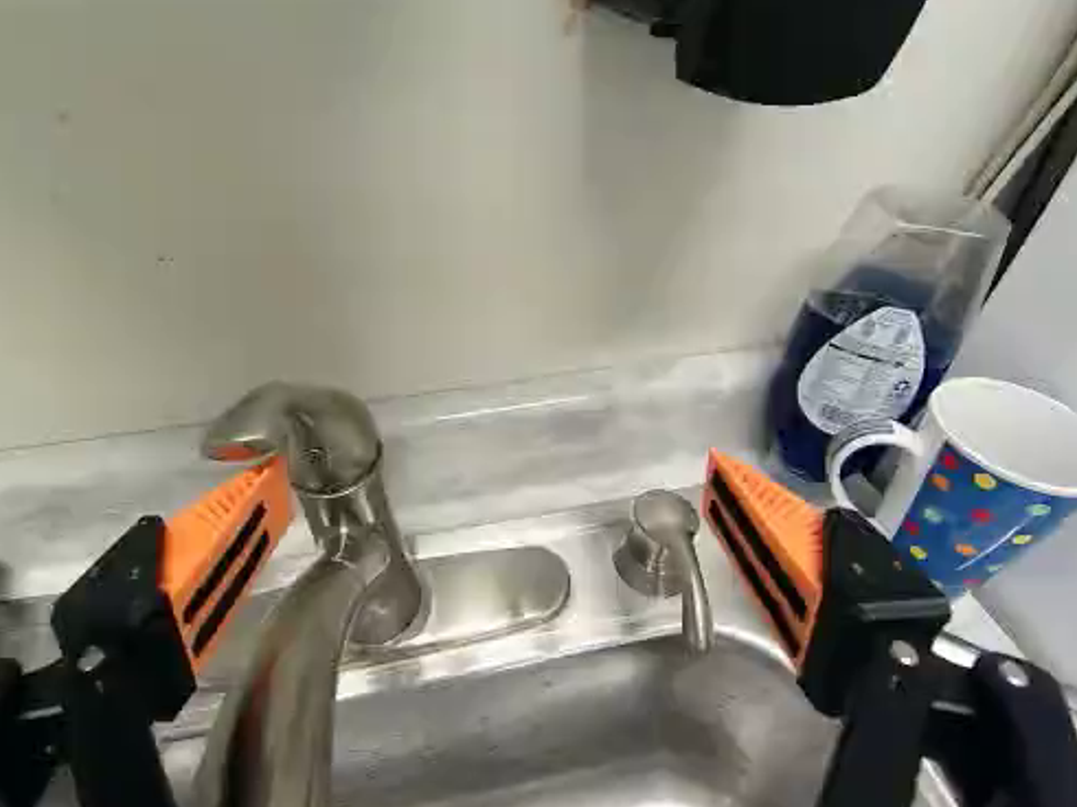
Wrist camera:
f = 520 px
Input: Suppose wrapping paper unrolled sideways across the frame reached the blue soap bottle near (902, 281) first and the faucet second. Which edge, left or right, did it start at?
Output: right
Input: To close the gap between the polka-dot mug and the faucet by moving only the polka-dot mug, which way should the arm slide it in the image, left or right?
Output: left
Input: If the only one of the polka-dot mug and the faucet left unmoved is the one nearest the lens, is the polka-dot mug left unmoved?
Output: no
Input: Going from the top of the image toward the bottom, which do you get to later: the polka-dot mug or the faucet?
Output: the faucet
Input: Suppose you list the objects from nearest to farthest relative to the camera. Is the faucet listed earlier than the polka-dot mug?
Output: yes
